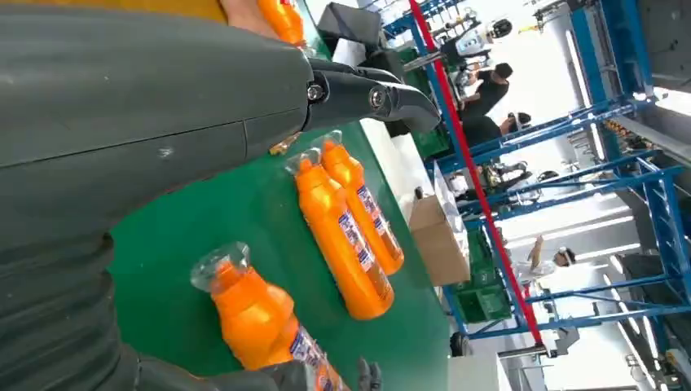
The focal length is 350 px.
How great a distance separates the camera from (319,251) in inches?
16.69

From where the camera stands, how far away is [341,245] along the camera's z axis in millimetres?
411

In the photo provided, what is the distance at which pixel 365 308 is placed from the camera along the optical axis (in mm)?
419

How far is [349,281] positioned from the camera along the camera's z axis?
414mm

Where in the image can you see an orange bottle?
(259,320)
